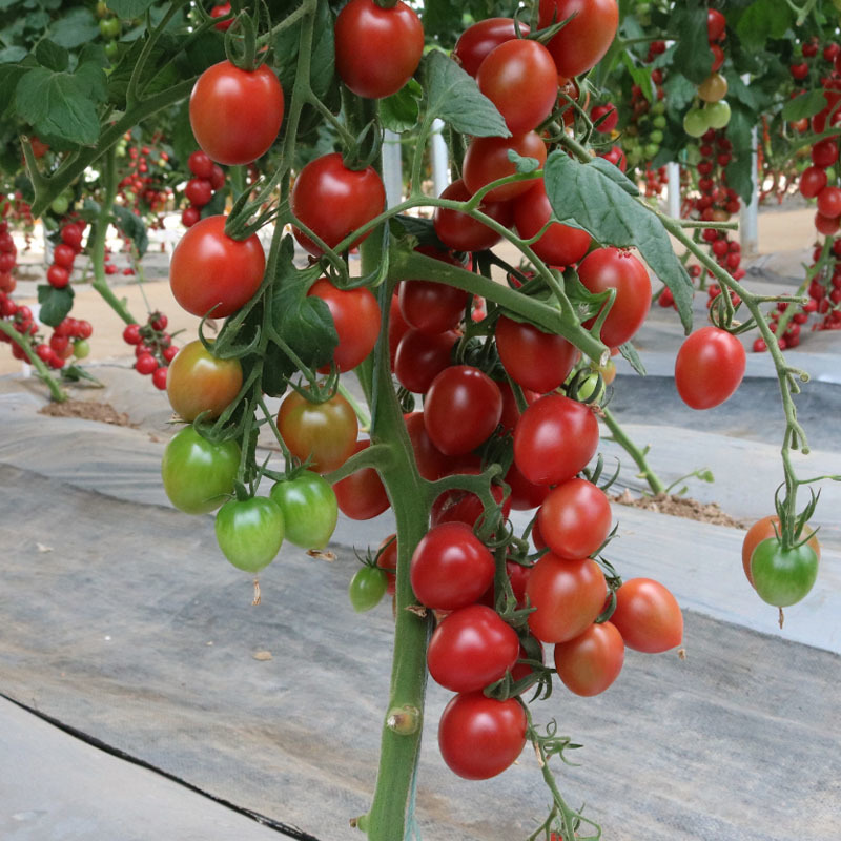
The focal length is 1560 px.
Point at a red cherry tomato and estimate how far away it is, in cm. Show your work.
Location: (236, 111)
Opposite edges: (226, 163), (245, 70)
Apparent size = sqrt((245 - 226)^2 + (163 - 70)^2) = 95 px
Physical size ≈ 3.6 cm
Distance = focal length * physical size / apparent size = 1560 * 3.6 / 95 = 59.1 cm
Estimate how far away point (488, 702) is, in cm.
70.1
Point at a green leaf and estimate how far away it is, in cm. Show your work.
Location: (615, 220)
Opposite edges: (548, 159), (691, 291)
Apparent size = sqrt((691 - 548)^2 + (291 - 159)^2) = 195 px
Physical size ≈ 7.3 cm
Distance = focal length * physical size / apparent size = 1560 * 7.3 / 195 = 58.4 cm
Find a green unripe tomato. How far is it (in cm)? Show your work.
Location: (199, 471)
Opposite edges: (195, 513), (202, 437)
Apparent size = sqrt((202 - 195)^2 + (513 - 437)^2) = 76 px
Physical size ≈ 3.0 cm
Distance = focal length * physical size / apparent size = 1560 * 3.0 / 76 = 61.6 cm
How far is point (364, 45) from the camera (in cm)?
61.6
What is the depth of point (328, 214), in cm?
62.5
